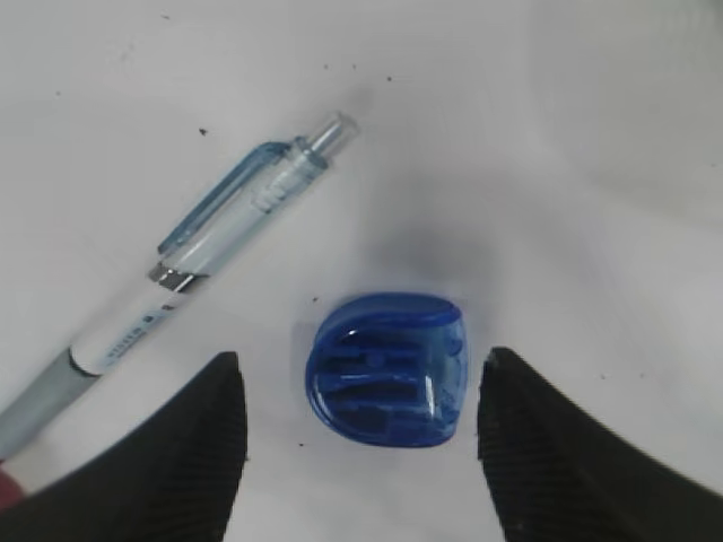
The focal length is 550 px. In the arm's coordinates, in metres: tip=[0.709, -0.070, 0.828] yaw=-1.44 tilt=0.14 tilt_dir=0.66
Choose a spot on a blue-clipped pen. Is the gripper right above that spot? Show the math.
Blue-clipped pen: at (193, 260)
Going straight down, the gripper lands at: (361, 334)
Gap right in the image ~ -0.043 m
Gap up in the image ~ 0.015 m
Image right, in the arm's axes = (cos(yaw), sin(yaw)) = (cos(-1.44), sin(-1.44)) = (0.130, -0.991)
Image up, in the arm's axes = (-sin(yaw), cos(yaw)) = (0.991, 0.130)
Move = gap right * image right + gap up * image up = -0.043 * (0.130, -0.991) + 0.015 * (0.991, 0.130) = (0.009, 0.045) m
Goal = tip + move = (0.709, -0.070) + (0.009, 0.045) = (0.718, -0.025) m
Distance to move = sqrt(0.009**2 + 0.045**2) = 0.046 m
Lined up (within 0.02 m)? 0.046 >= 0.02, so no
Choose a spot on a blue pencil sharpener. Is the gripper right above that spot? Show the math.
Blue pencil sharpener: at (386, 370)
Going straight down, the gripper lands at: (361, 334)
Gap right in the image ~ 0.007 m
Gap up in the image ~ -0.010 m
Image right, in the arm's axes = (cos(yaw), sin(yaw)) = (cos(-1.44), sin(-1.44)) = (0.130, -0.991)
Image up, in the arm's axes = (-sin(yaw), cos(yaw)) = (0.991, 0.130)
Move = gap right * image right + gap up * image up = 0.007 * (0.130, -0.991) + (-0.010) * (0.991, 0.130) = (-0.009, -0.008) m
Goal = tip + move = (0.709, -0.070) + (-0.009, -0.008) = (0.700, -0.078) m
Distance to move = sqrt((-0.009)**2 + (-0.008)**2) = 0.012 m
Lined up (within 0.02 m)? 0.012 < 0.02, so yes
